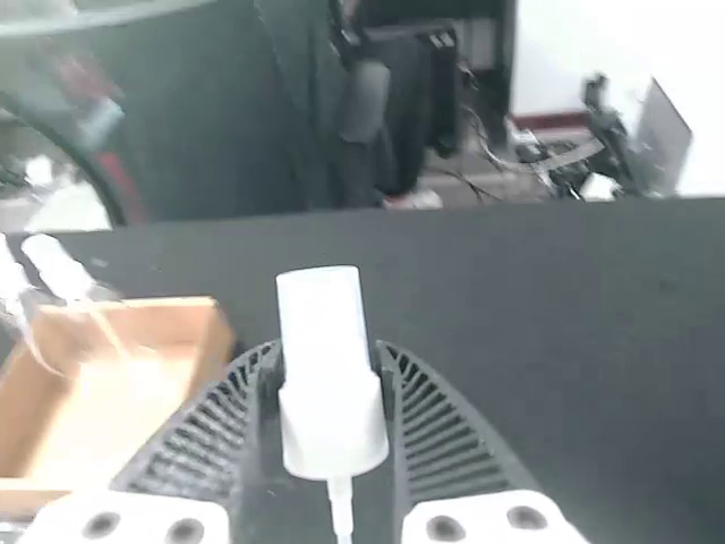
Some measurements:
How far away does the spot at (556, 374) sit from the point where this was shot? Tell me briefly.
The spot at (556, 374) is at a depth of 35.1 cm.

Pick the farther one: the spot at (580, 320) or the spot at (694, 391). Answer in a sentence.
Of the two, the spot at (580, 320) and the spot at (694, 391), the farther is the spot at (580, 320).

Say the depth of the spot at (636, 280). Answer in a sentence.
The spot at (636, 280) lies at roughly 38.6 cm from the camera.

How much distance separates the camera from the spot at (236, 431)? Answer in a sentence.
The spot at (236, 431) has a depth from the camera of 9.8 cm.

